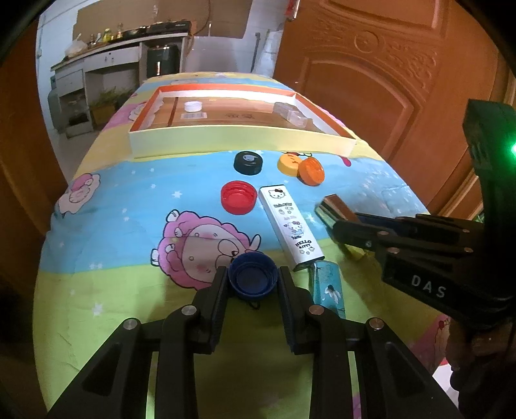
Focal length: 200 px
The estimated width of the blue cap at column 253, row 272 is three centimetres.
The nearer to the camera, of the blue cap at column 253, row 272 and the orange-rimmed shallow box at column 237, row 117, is the blue cap.
